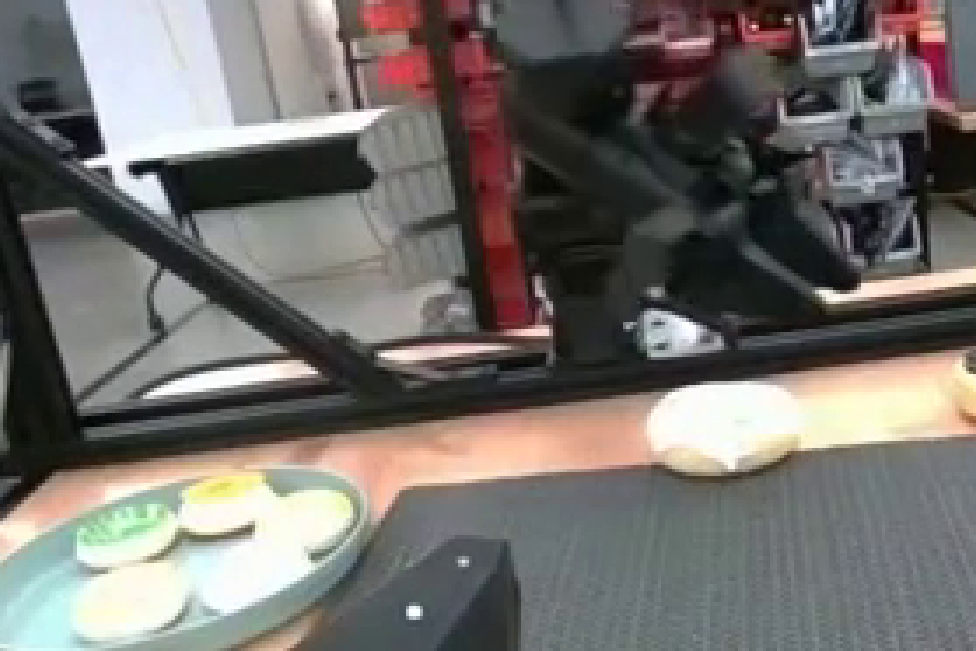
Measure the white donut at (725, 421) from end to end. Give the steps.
Physical size ≈ 8.1 cm
Edges: (648, 430), (799, 430)
Apparent size = 799 − 648 = 151 px
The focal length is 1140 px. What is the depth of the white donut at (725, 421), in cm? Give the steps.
Distance = focal length × physical size ÷ apparent size = 1140 × 8.1 ÷ 151 = 61.2 cm
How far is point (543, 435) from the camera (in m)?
0.677
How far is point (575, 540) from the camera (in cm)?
54.0
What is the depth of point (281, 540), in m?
0.531
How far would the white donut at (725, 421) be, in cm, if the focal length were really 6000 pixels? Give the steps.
Distance = focal length × physical size ÷ apparent size = 6000 × 8.1 ÷ 151 = 321.9 cm
